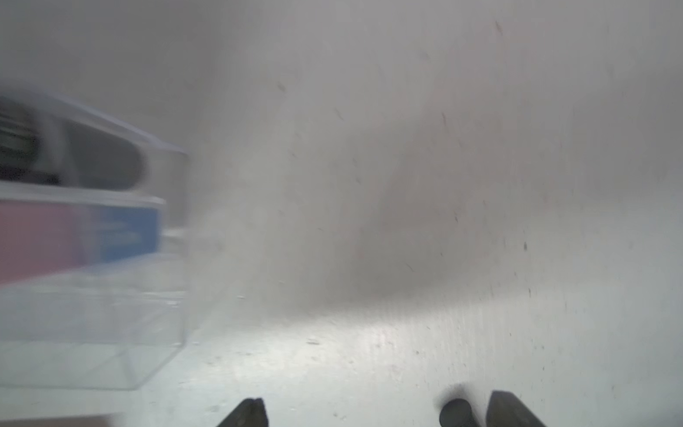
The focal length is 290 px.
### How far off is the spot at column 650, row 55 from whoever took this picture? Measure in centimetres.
The spot at column 650, row 55 sits about 15.9 centimetres away.

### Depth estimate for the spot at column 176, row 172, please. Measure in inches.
Depth: 5.9 inches.

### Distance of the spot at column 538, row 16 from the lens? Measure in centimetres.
The depth is 15.6 centimetres.

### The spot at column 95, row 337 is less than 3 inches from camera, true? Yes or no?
No

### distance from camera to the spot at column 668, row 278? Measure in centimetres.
Estimated at 16.2 centimetres.

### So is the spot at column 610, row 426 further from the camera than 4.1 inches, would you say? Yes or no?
Yes

